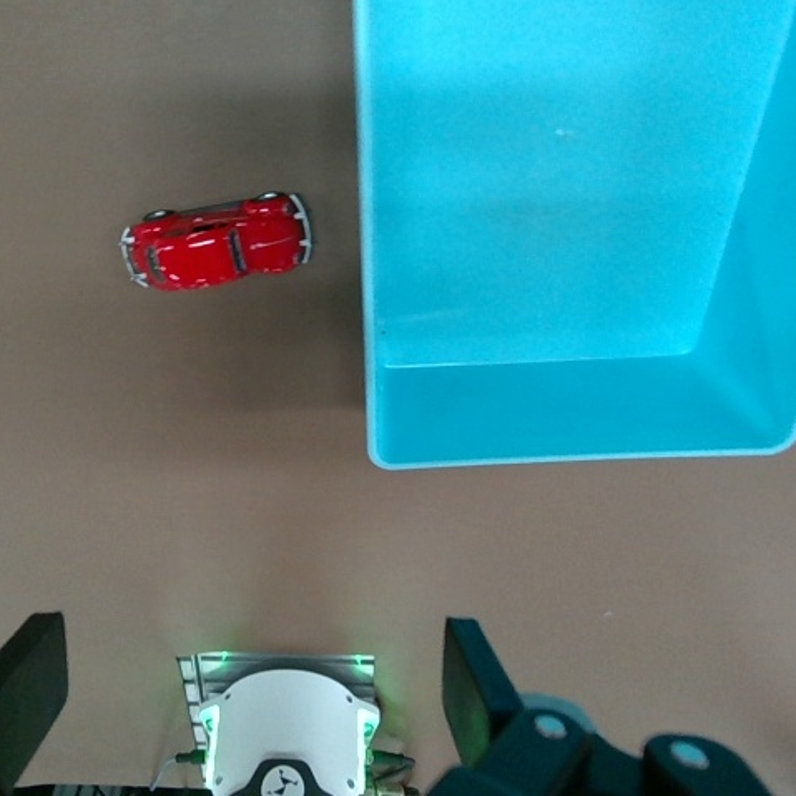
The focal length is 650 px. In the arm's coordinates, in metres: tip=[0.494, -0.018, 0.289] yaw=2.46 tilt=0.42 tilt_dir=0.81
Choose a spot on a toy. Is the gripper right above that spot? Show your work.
Toy: at (208, 246)
Spot straight below the gripper: (295, 267)
Error right in the image ≈ -0.050 m
Error up in the image ≈ 0.019 m
Image right, in the arm's axes = (cos(yaw), sin(yaw)) = (cos(2.46), sin(2.46)) = (-0.777, 0.630)
Image up, in the arm's axes = (-sin(yaw), cos(yaw)) = (-0.630, -0.777)
Move = error right × image right + error up × image up = -0.050 × (-0.777, 0.630) + 0.019 × (-0.630, -0.777) = (0.027, -0.046) m
New position = tip + move = (0.494, -0.018) + (0.027, -0.046) = (0.521, -0.064) m
Distance to move = √(0.027² + (-0.046)²) = 0.053 m
Lined up (within 0.02 m)? 0.053 ≥ 0.02, so no
